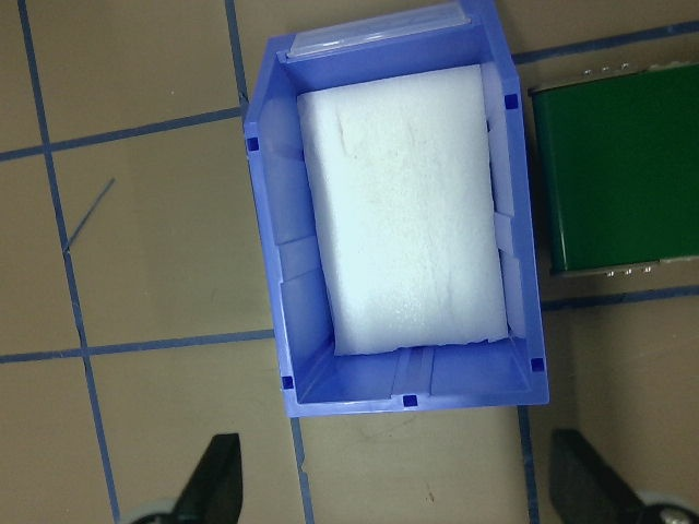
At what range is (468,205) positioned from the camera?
0.47 m

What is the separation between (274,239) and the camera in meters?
0.39

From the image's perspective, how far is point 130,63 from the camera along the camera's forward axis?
0.54 meters

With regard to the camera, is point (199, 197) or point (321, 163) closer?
point (321, 163)

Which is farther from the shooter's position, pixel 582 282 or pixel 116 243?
pixel 116 243

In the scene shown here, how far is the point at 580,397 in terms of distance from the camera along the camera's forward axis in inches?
19.58

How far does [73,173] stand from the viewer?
1.851ft

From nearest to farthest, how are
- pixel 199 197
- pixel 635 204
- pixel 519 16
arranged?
pixel 635 204, pixel 519 16, pixel 199 197

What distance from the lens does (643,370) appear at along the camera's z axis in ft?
1.59

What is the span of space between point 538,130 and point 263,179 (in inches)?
8.95

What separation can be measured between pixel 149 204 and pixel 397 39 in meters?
0.31

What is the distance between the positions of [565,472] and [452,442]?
41.3 centimetres

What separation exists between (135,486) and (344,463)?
0.838 feet

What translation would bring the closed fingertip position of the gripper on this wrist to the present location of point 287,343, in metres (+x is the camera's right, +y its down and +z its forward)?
(-0.063, 0.005, 0.237)

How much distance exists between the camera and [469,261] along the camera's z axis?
0.47 m

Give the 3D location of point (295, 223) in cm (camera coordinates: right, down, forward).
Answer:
(-5.0, -3.6, 44.3)

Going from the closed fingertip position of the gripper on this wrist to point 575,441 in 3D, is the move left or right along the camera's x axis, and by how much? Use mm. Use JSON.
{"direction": "right", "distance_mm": 47}

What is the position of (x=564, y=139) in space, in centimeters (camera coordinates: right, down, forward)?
(17.0, -10.1, 40.8)

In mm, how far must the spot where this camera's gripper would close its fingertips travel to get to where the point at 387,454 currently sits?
405

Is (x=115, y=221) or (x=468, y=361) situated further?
(x=115, y=221)

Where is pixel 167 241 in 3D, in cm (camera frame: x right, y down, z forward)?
(-20.2, -2.4, 55.4)

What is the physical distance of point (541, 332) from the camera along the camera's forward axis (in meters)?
0.36

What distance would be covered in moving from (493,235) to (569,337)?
0.13 m

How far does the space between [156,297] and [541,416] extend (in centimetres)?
42.6

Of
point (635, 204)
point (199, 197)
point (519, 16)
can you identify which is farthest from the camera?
point (199, 197)

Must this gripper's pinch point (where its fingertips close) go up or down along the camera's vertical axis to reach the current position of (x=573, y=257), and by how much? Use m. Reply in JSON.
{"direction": "up", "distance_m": 0.063}

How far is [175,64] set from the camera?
20.89 inches
